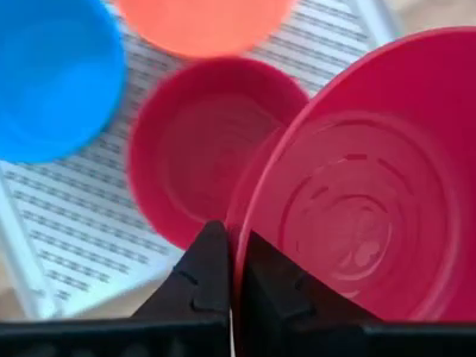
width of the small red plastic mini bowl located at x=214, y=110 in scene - 11.2cm
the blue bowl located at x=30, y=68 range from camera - 27.9cm
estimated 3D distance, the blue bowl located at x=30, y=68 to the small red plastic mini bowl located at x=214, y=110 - 13.8cm
